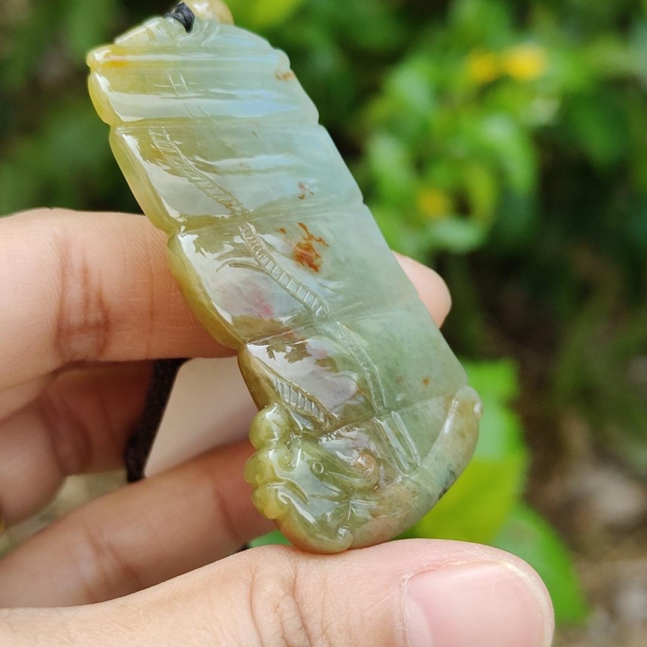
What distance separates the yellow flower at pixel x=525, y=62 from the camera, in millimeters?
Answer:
402 millimeters
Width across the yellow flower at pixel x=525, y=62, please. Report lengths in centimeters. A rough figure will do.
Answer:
2 centimeters
